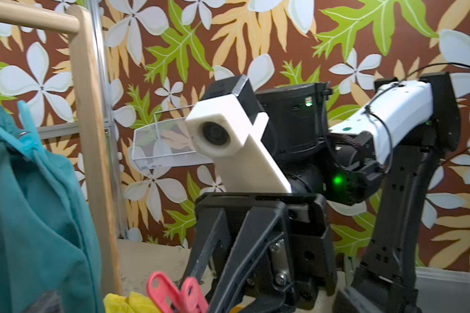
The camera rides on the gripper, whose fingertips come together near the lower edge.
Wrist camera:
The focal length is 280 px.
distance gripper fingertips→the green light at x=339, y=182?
The gap is 22.7 cm.

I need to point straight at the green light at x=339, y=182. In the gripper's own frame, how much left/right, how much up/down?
Move 13.7 cm right and 6.7 cm down.

